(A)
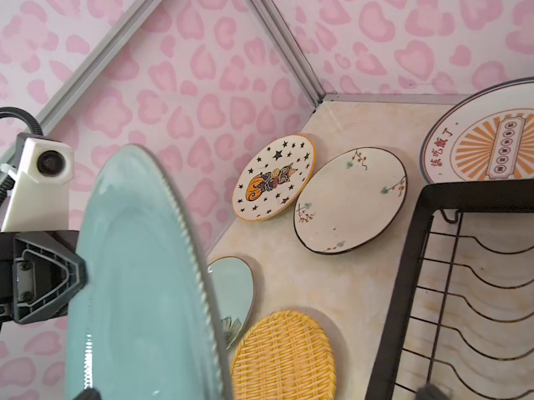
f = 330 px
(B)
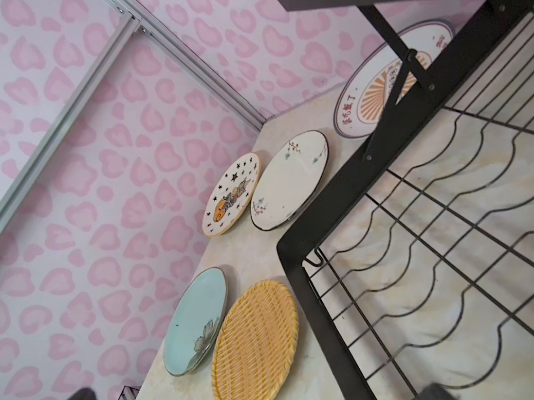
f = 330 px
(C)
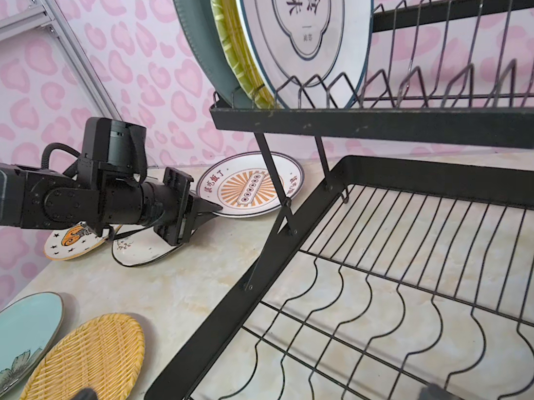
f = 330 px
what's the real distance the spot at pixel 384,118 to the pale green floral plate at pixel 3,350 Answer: 25.5in
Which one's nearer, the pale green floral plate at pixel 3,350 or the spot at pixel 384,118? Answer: The spot at pixel 384,118
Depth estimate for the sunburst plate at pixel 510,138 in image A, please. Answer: 17.8in
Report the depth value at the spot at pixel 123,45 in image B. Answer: 29.7in
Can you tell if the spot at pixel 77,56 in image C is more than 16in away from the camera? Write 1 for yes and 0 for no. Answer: 1
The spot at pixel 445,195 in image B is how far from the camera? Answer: 13.1in
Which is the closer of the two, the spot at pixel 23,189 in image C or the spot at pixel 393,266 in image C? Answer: The spot at pixel 23,189 in image C
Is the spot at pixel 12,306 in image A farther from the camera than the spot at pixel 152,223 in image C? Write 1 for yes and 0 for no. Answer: 0
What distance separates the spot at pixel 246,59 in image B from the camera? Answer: 30.9in
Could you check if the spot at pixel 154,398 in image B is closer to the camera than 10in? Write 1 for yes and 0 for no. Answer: 0
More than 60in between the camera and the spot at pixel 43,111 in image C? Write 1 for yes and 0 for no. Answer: 0
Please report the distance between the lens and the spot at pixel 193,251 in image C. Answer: 22.2in
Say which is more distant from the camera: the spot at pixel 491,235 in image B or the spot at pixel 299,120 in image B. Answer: The spot at pixel 299,120 in image B
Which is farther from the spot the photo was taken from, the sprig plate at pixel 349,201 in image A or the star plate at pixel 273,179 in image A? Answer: The star plate
